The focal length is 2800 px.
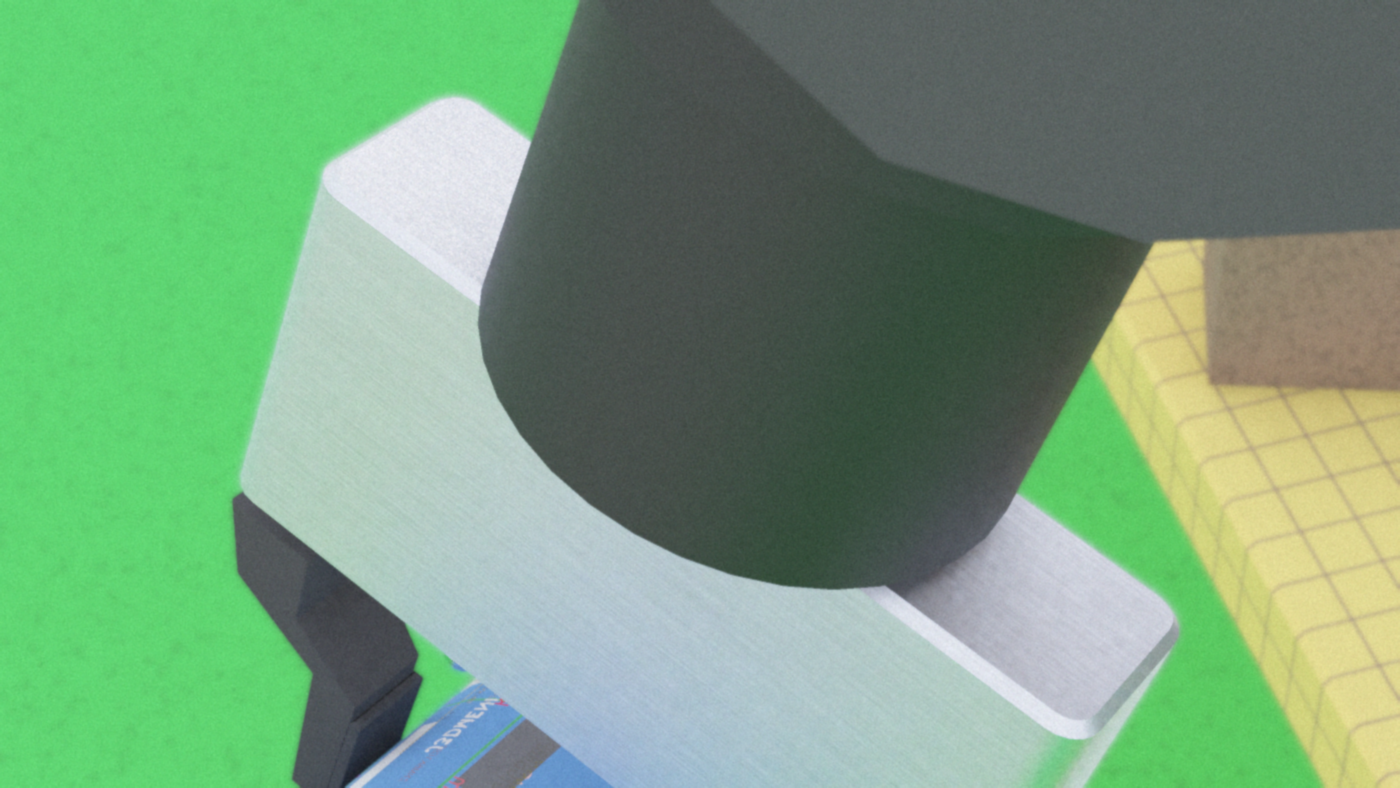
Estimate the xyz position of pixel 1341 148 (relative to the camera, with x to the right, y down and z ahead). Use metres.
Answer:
(0.051, -0.020, 0.224)

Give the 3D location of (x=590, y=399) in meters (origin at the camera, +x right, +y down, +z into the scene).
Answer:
(-0.011, 0.001, 0.291)

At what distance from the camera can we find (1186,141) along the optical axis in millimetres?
223

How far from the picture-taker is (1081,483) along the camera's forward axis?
170.6cm

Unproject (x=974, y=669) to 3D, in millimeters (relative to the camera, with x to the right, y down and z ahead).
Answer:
(30, 30, 304)

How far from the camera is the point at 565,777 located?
1.233 feet

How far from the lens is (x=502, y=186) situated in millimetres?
335

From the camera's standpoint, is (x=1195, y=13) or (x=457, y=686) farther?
(x=457, y=686)

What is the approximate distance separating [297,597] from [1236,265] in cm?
32.9

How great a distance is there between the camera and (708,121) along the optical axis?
0.27 meters

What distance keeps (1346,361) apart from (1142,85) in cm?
46.0

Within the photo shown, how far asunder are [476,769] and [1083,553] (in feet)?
0.32

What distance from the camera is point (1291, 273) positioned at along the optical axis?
64.5cm

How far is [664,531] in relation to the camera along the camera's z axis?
0.968ft

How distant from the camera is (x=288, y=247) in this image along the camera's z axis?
1.89 meters

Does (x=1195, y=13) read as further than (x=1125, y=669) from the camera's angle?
No

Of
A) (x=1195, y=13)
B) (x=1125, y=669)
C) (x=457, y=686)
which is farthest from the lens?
(x=457, y=686)

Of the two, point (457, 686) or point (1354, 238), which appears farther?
point (457, 686)

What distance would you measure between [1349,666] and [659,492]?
1.161 ft

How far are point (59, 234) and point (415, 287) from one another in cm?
164.0

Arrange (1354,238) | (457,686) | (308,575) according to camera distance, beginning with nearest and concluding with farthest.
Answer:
(308,575), (1354,238), (457,686)

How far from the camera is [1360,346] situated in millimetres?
659
